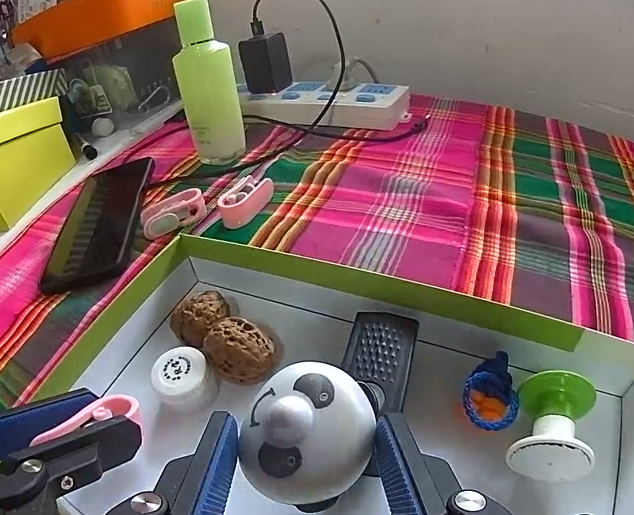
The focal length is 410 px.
How far does the camera sit from the panda ball at pixel 305,433?

Around 4 inches.

Let me know the depth of the white tray at pixel 633,473.

Around 4 inches.

Where along the depth axis is point 133,319, counting from the camera?

Around 8 inches.

How much distance lies between the panda ball at pixel 305,433 and the white tray at pixel 633,473, point to point?

Around 5 inches.

How much distance lies between point 537,273 and point 418,260, point to point?

Around 3 inches.

Depth estimate for point 367,114, please.

Around 15 inches.

